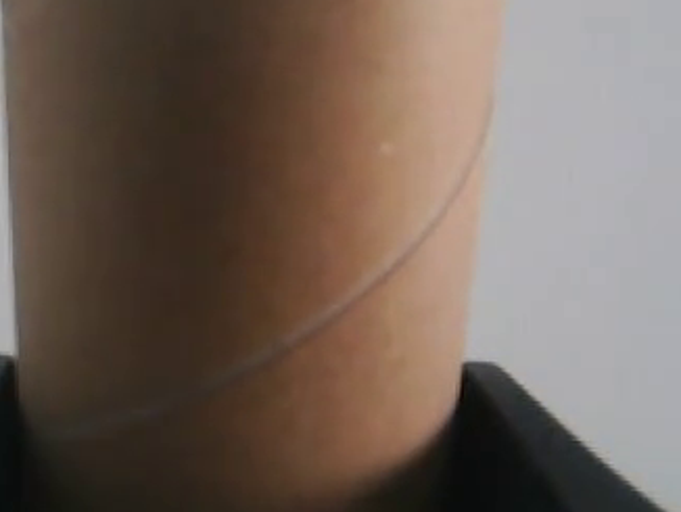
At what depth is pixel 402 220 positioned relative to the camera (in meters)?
0.091

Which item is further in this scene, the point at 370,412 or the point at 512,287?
the point at 512,287

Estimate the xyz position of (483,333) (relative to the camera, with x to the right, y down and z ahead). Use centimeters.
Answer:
(6.5, 3.5, 49.1)

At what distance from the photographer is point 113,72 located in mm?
81

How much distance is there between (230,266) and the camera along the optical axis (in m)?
0.087

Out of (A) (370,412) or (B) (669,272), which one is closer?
(A) (370,412)

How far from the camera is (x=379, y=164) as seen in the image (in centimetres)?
8.8

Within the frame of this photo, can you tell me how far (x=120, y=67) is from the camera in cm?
8.1

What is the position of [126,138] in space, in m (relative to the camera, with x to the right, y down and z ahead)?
(-0.018, -0.010, 0.084)

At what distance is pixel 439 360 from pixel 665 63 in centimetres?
39.4

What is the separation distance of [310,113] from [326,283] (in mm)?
16

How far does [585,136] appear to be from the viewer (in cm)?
47.1

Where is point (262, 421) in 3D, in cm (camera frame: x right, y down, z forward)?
(-0.7, 1.5, 9.4)

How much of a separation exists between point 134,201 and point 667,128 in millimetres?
420

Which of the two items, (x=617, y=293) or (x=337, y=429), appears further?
(x=617, y=293)

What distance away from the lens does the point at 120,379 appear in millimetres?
93

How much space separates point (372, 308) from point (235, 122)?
0.073 ft

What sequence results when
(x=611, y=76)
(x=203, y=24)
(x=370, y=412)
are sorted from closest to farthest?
1. (x=203, y=24)
2. (x=370, y=412)
3. (x=611, y=76)

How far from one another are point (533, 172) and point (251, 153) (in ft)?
1.323

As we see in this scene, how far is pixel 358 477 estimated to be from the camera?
0.330ft

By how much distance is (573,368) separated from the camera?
49.4 cm

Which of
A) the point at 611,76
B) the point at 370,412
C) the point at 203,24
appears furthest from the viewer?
the point at 611,76
